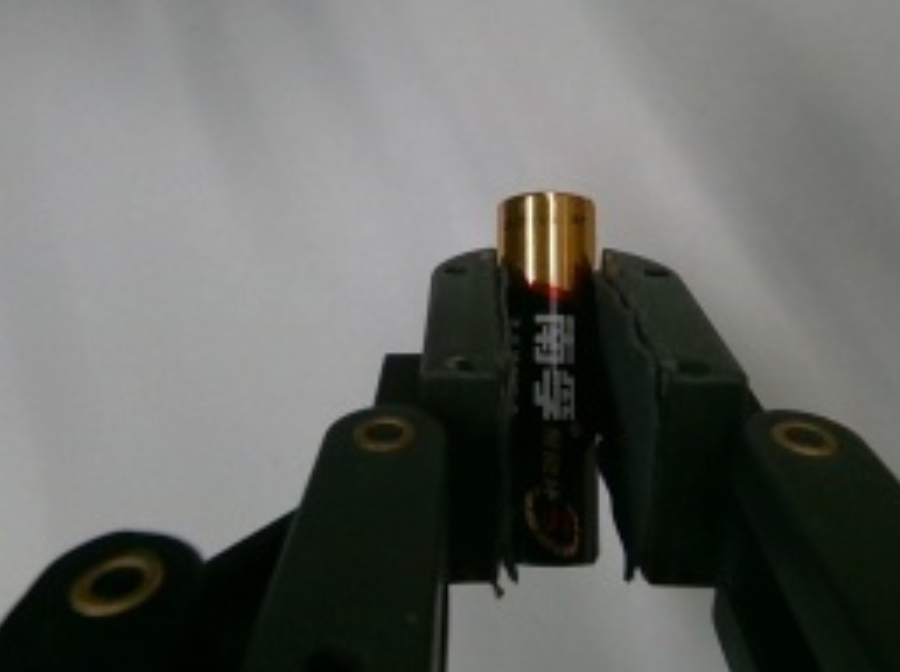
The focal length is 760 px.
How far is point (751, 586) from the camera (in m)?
0.064
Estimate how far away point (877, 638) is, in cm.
4.5
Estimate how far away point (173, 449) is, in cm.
16.4
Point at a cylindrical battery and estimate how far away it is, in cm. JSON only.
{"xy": [548, 222], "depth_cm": 9.8}
